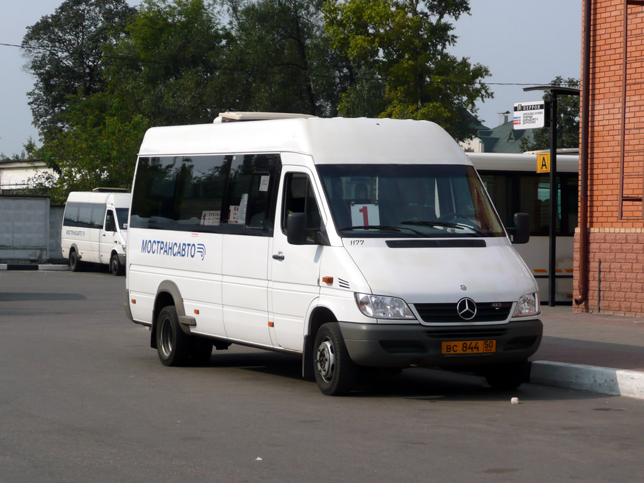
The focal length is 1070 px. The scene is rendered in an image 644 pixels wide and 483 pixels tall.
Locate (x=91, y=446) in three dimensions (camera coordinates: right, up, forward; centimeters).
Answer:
(-156, -139, 720)

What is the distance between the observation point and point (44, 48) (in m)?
76.1

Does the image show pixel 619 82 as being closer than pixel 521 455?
No

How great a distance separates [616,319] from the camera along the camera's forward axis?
1675cm

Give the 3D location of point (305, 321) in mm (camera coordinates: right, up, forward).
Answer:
(-155, -746, 9922)

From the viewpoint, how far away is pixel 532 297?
9.64 m

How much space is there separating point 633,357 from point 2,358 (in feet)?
23.6

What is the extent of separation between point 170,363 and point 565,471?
6454 mm

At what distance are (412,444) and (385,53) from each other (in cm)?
4730

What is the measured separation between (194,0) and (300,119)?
2249 inches

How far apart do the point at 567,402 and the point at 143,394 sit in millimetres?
3875

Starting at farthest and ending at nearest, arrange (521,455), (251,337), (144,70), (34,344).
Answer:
(144,70), (34,344), (251,337), (521,455)

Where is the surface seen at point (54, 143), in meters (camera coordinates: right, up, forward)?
(-11.64, 4.25, 46.38)

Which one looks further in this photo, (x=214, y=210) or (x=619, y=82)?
(x=619, y=82)

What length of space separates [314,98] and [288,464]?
55.3 metres

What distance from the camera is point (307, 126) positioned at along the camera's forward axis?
34.2 feet

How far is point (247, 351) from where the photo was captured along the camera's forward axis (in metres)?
14.0

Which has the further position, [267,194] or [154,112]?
[154,112]

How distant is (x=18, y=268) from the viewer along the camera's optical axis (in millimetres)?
35062

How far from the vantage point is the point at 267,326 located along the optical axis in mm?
10539

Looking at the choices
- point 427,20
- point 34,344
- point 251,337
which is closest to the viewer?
point 251,337

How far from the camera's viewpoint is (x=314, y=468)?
6574 mm

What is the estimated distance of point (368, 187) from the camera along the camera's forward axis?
1007 cm
